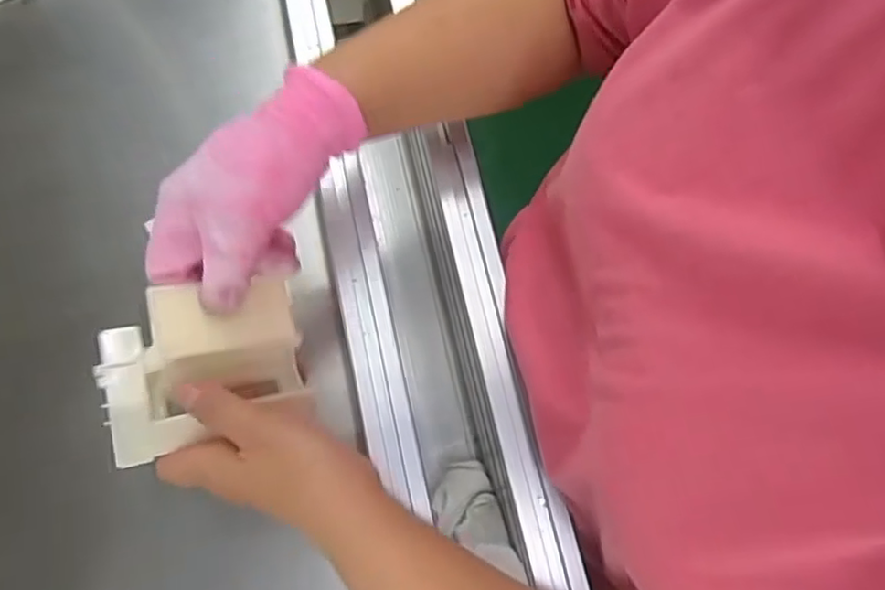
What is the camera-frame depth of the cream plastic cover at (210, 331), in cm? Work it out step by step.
Edge pixels: (150, 328), (293, 311)
Real span across the line of sight ≈ 7.4 cm
Span in pixels = sqrt((293 - 150)^2 + (328 - 311)^2) = 144 px
Focal length ≈ 640 px
Distance from the camera = focal length * real span / span in pixels = 640 * 7.4 / 144 = 32.9 cm
